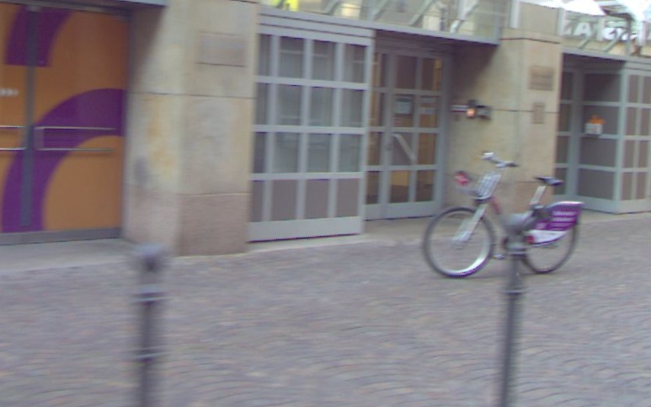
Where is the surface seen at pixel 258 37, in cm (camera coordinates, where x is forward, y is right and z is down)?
(867, -71, -168)

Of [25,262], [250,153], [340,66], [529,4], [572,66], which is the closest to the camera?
[25,262]

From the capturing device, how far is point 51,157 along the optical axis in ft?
25.7

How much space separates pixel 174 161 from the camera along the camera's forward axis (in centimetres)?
758

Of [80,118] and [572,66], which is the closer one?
[80,118]

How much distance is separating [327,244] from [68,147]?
9.23ft

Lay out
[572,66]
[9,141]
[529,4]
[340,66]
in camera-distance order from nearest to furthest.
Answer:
[9,141] → [340,66] → [529,4] → [572,66]

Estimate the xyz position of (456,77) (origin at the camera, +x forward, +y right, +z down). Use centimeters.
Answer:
(1177, 176, -167)

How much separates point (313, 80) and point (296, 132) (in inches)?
26.1

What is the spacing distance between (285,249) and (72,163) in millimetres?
2281

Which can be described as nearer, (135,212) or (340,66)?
(135,212)

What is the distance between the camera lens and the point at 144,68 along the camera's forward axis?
25.8 feet

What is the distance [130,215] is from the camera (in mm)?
8125

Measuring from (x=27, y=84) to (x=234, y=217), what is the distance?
2363 mm

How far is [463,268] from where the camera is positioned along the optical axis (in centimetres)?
800

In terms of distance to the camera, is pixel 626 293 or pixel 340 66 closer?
pixel 626 293

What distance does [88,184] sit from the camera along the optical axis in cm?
811

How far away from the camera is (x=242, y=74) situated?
799 cm

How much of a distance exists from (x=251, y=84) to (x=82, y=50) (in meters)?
1.83

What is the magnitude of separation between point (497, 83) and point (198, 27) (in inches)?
196

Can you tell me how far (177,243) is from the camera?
768 centimetres

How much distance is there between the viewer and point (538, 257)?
8.61 m

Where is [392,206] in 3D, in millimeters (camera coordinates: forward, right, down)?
(11477, 856, 25)
